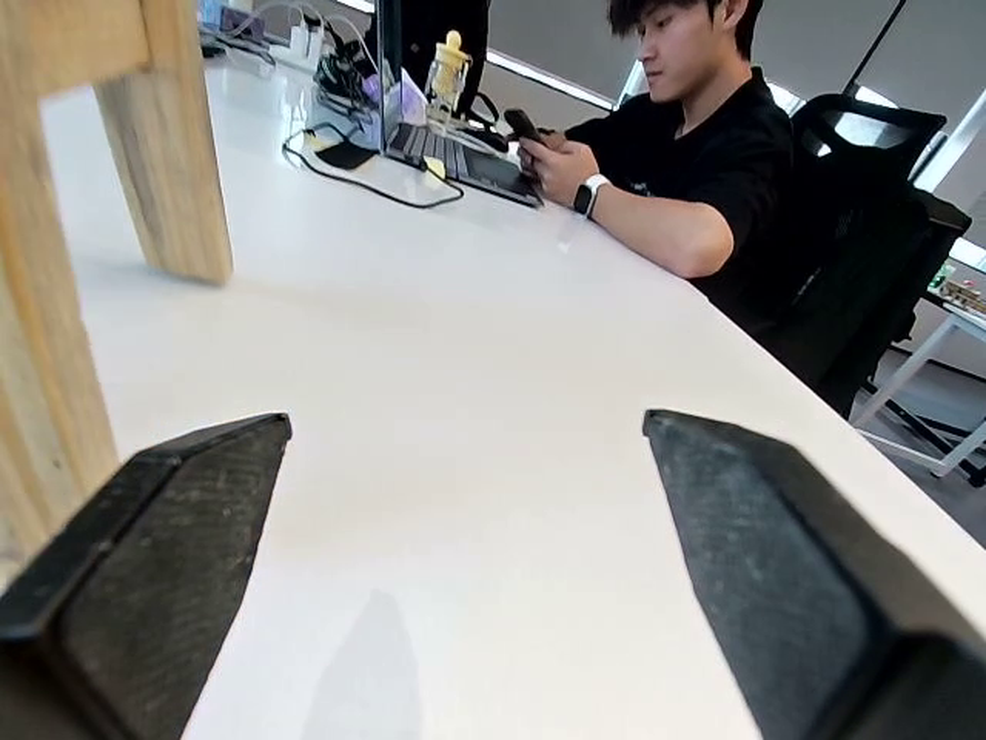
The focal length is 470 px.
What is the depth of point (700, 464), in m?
0.078
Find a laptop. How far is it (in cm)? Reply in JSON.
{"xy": [398, 142], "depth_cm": 69.6}
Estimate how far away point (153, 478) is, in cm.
6.3
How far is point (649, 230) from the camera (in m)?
0.625
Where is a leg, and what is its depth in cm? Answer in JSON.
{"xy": [156, 108], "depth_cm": 19.1}
